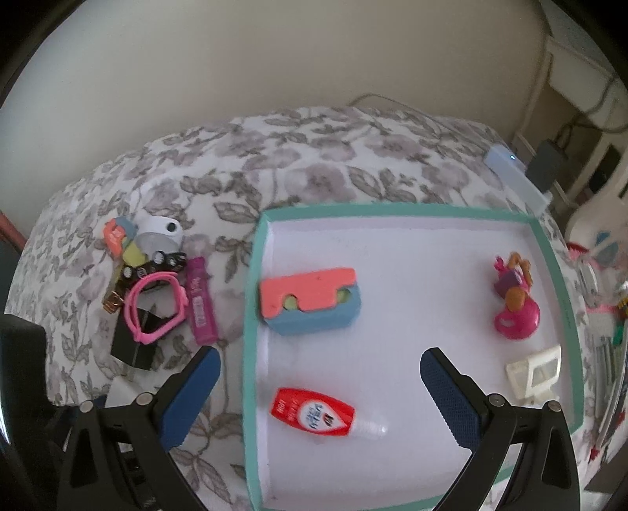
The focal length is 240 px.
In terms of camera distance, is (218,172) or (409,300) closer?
(409,300)

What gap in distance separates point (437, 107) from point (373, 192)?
302 mm

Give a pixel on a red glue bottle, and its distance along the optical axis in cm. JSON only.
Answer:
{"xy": [314, 413], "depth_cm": 13.1}

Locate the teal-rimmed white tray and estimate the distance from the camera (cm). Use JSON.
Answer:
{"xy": [416, 212], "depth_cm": 19.3}

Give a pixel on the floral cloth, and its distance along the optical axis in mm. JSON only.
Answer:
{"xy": [314, 173], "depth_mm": 248}

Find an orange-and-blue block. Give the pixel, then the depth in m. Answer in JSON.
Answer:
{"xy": [309, 300], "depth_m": 0.164}

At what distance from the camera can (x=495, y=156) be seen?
237 millimetres

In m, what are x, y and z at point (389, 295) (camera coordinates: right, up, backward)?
(0.056, -0.014, -0.183)

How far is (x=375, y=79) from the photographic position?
302 mm

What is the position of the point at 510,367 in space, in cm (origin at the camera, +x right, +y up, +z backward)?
(16.4, -7.6, -14.7)

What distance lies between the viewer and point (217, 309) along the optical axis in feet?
0.621

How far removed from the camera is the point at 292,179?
242mm

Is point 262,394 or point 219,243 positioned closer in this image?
point 262,394

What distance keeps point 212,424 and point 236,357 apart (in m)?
0.059

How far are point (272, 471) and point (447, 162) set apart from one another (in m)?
0.372

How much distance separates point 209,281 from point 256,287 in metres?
0.060

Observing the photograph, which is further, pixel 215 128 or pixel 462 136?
pixel 215 128

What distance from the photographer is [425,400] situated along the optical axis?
146mm

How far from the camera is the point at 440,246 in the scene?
200 millimetres

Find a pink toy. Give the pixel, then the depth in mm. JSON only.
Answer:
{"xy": [515, 302], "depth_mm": 138}

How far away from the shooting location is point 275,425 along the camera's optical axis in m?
0.146

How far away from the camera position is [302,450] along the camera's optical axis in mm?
137
